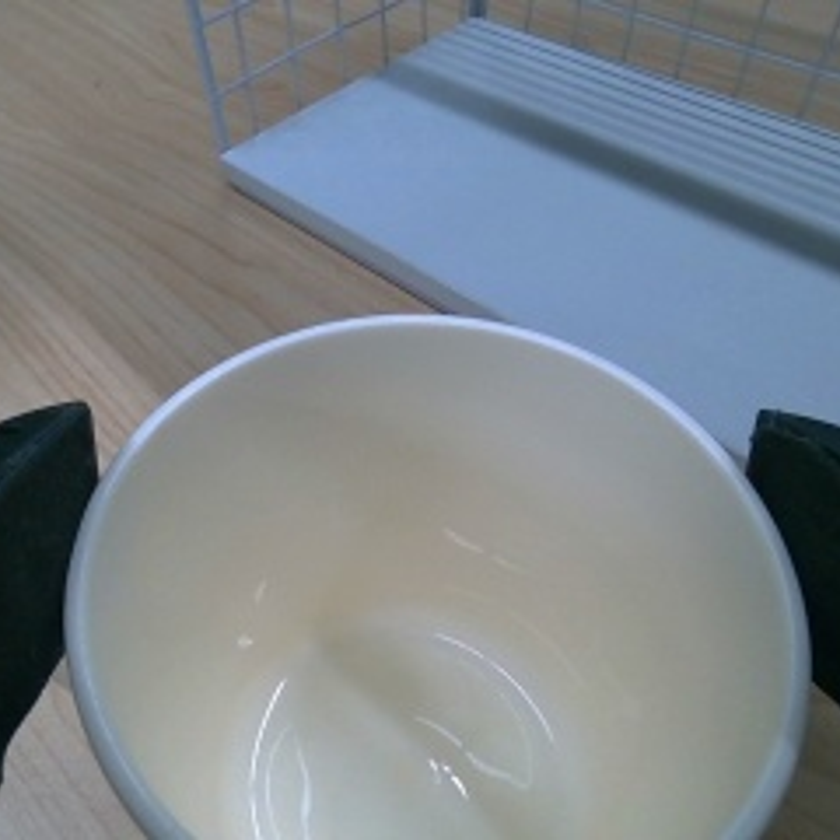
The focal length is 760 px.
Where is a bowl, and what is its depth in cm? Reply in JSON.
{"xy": [435, 621], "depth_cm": 13.1}
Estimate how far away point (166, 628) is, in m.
0.096
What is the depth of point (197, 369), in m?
0.246
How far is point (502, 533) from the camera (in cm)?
12.0
